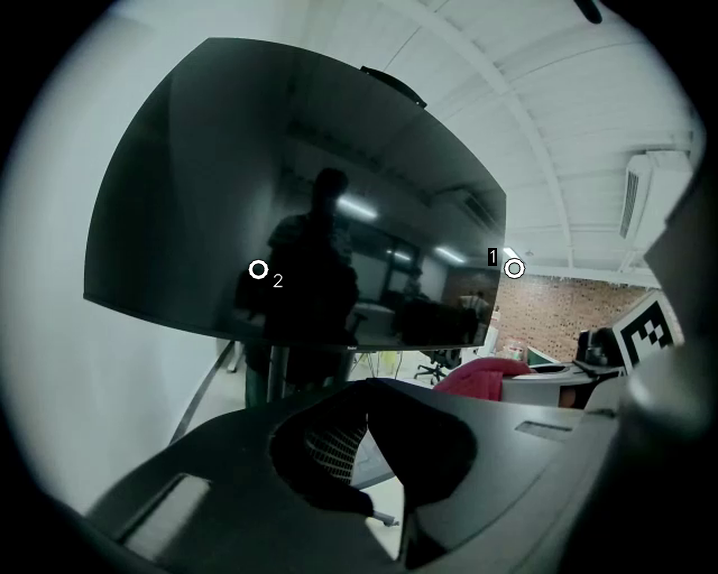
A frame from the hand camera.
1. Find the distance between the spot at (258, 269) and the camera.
roughly 0.261 m
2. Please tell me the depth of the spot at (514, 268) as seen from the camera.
roughly 3.446 m
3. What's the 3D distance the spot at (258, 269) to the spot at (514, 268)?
roughly 5.181 m
